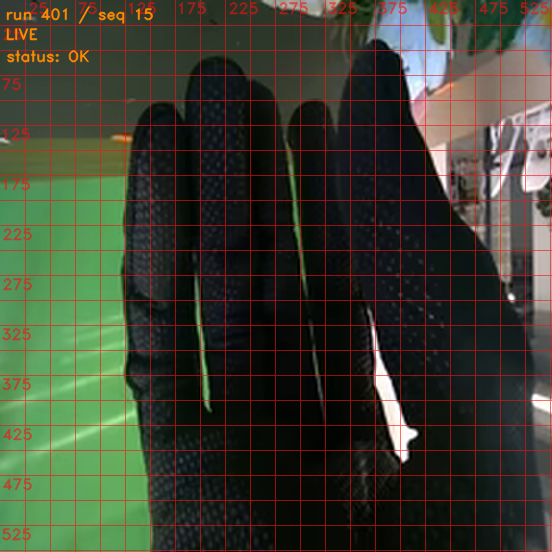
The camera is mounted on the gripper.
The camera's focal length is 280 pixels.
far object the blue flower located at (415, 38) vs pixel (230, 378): the blue flower located at (415, 38)
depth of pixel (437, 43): 13 cm
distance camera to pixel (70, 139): 26 cm
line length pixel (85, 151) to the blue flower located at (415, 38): 32 cm
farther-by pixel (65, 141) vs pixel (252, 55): 5 cm
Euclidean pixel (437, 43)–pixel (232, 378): 13 cm
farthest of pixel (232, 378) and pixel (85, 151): pixel (85, 151)
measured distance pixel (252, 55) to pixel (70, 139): 18 cm
